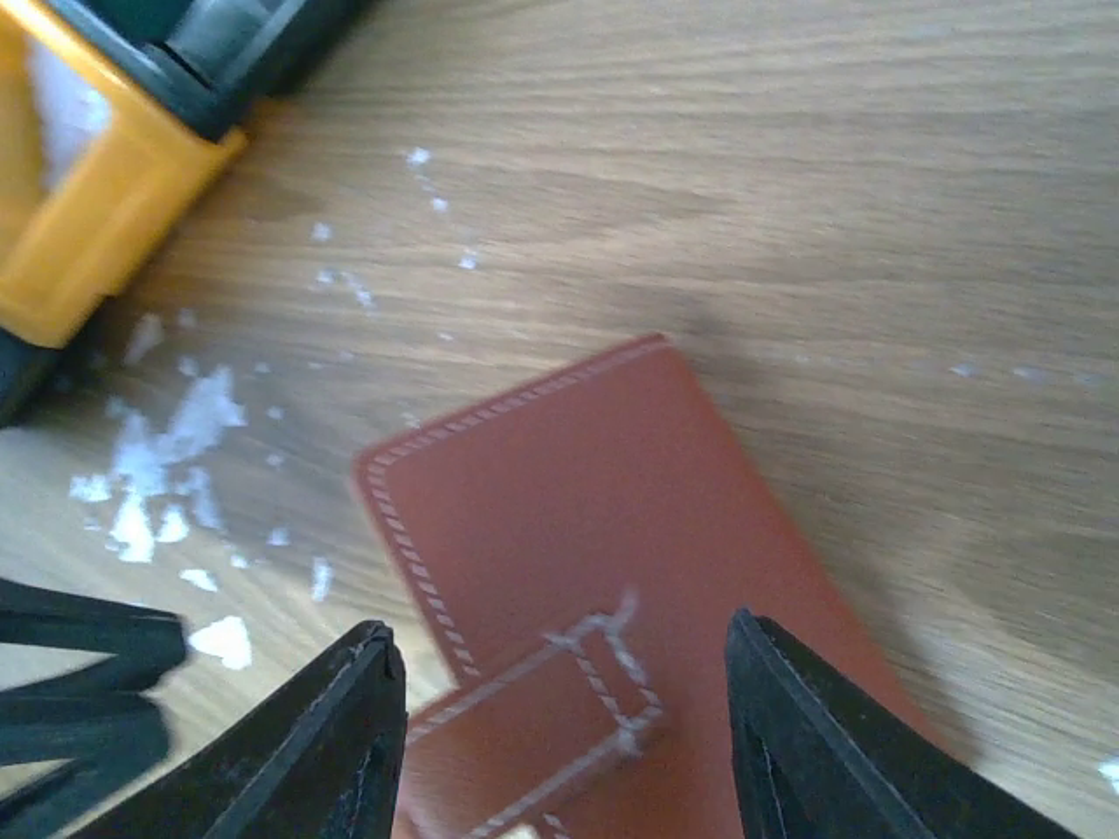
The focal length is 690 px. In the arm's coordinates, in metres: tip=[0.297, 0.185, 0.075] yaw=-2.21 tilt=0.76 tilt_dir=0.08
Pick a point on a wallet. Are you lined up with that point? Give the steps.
Wallet: at (581, 525)
Spot straight below the gripper: (655, 620)
Gap right in the image ~ -0.014 m
Gap up in the image ~ 0.017 m
Image right, in the arm's axes = (cos(yaw), sin(yaw)) = (cos(-2.21), sin(-2.21)) = (-0.597, -0.803)
Image up, in the arm's axes = (-sin(yaw), cos(yaw)) = (0.803, -0.597)
Move = gap right * image right + gap up * image up = -0.014 * (-0.597, -0.803) + 0.017 * (0.803, -0.597) = (0.022, 0.001) m
Target = tip + move = (0.297, 0.185) + (0.022, 0.001) = (0.319, 0.186) m
Distance to move = sqrt(0.022**2 + 0.001**2) = 0.022 m
Lined up (within 0.02 m)? 0.022 >= 0.02, so no
